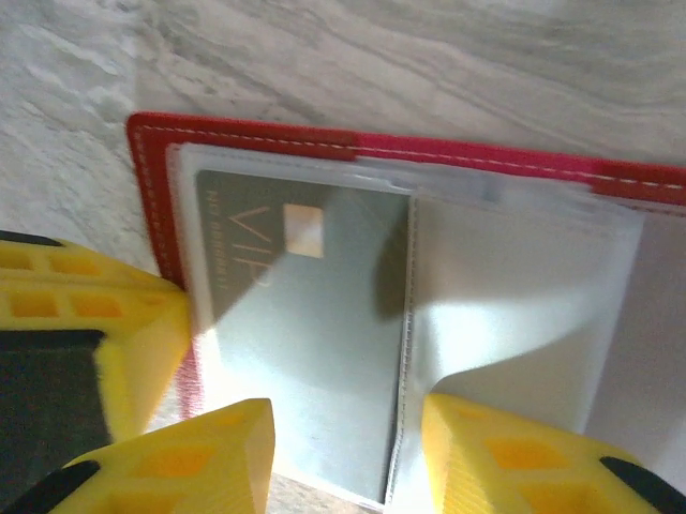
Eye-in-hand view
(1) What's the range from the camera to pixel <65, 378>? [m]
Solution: 0.078 m.
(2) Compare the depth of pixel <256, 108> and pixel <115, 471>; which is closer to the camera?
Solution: Pixel <115, 471>.
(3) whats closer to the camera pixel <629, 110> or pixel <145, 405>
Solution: Pixel <629, 110>.
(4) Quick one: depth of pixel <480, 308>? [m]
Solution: 0.082 m.
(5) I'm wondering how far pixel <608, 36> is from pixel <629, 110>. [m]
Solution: 0.012 m.
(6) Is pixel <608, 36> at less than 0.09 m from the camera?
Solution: Yes.
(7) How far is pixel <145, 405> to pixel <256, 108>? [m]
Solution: 0.073 m.
